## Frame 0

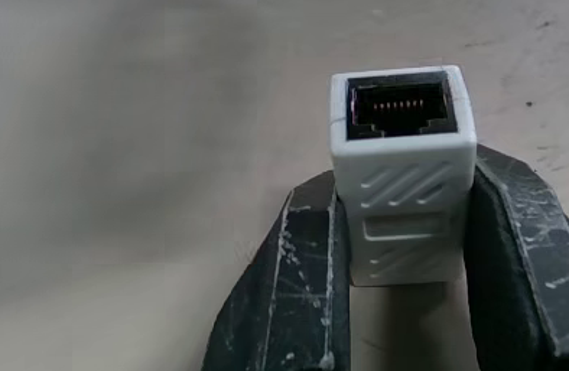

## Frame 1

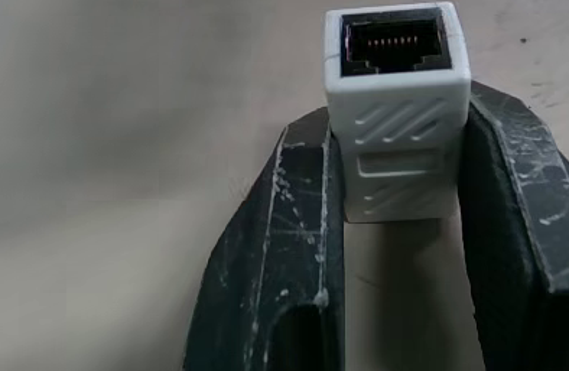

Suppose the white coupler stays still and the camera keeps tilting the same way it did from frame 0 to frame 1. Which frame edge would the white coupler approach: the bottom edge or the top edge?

the top edge

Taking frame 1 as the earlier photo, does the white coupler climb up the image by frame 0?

no

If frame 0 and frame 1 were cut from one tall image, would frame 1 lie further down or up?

down

